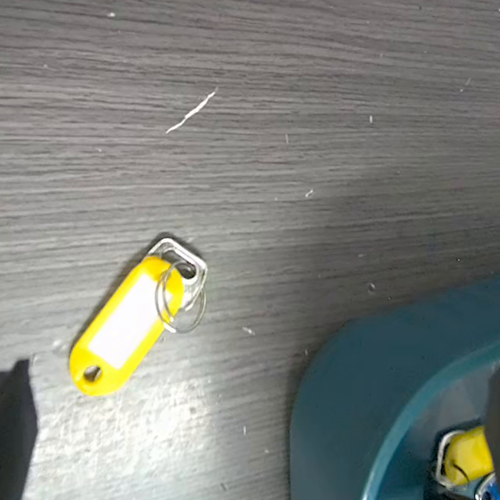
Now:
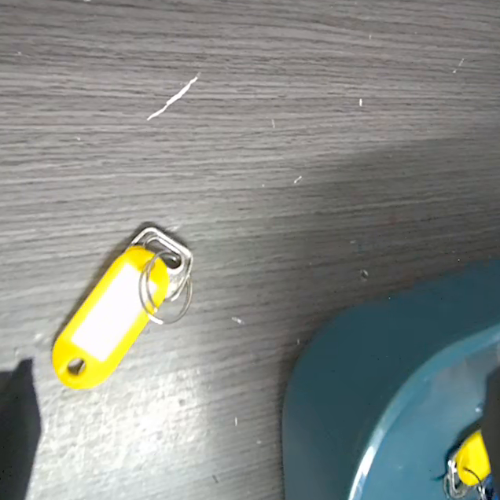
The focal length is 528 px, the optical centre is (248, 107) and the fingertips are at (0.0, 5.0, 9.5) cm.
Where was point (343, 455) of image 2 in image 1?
[353, 465]
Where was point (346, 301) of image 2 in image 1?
[353, 313]
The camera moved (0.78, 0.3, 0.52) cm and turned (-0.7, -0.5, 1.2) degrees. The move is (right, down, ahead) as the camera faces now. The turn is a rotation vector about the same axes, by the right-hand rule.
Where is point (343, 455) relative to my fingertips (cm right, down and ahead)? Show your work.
Match in image 1: (353, 465)
Lens distortion: small
Corrected for the turn = (353, 465) rotated by (0.7, 0.5, -1.2) degrees = (364, 454)
Parallax in x = 364 - 343 = 21 px
Pixels from centre = 364 - 248 = 116 px
Depth = (focal length × move right - pixels from centre × move ahead) / parallax = (528 × 0.78 - 116 × 0.52) / 21 = (411.84 - 60.32) / 21 = 351.52 / 21 = 16.7 cm
Right of the camera ≈ 3.0 cm
Down from the camera ≈ 10.3 cm
From the fingertips = (right, down, depth) - fingertips = (3.0, 10.3, 16.7) - (0.0, 5.0, 9.5) = (3.0, 5.3, 7.2) cm
Would closing now pinch that exact spot? no
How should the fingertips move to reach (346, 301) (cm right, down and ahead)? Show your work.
Match in image 1: (353, 313)
Lens distortion: small
Corrected for the turn = (353, 313) rotated by (0.7, 0.5, -1.2) degrees = (362, 304)
Parallax in x = 362 - 346 = 16 px
Pixels from centre = 362 - 248 = 114 px
Depth = (focal length × move right - pixels from centre × move ahead) / parallax = (528 × 0.78 - 114 × 0.52) / 16 = (411.84 - 59.28) / 16 = 352.56 / 16 = 22.0 cm
Right of the camera ≈ 4.1 cm
Down from the camera ≈ 7.6 cm
From the fingertips = (right, down, depth) - fingertips = (4.1, 7.6, 22.0) - (0.0, 5.0, 9.5) = (4.1, 2.6, 12.5) cm
Would closing now pinch that exact spot? no
